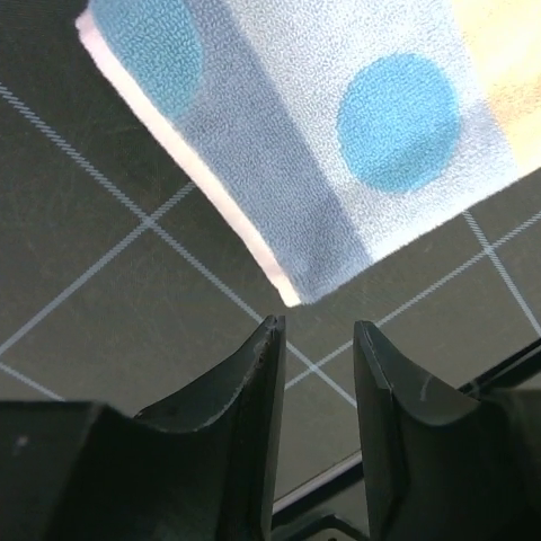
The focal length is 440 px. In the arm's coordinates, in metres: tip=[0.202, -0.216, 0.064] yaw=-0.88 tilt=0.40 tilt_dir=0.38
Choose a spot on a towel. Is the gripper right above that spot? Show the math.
Towel: pixel (339, 126)
Spot straight below the gripper: (310, 286)
Gap right in the picture ~ 0.011 m
Gap up in the picture ~ 0.060 m
Picture right, in the arm's axes = (cos(yaw), sin(yaw)) = (cos(-0.88), sin(-0.88)) = (0.637, -0.771)
Picture up, in the arm's axes = (-sin(yaw), cos(yaw)) = (0.771, 0.637)
Move = gap right * picture right + gap up * picture up = 0.011 * (0.637, -0.771) + 0.060 * (0.771, 0.637) = (0.053, 0.030) m
Goal = tip + move = (0.202, -0.216) + (0.053, 0.030) = (0.255, -0.186) m
Distance to move = sqrt(0.053**2 + 0.030**2) = 0.061 m
Lined up (within 0.02 m)? 0.061 >= 0.02, so no
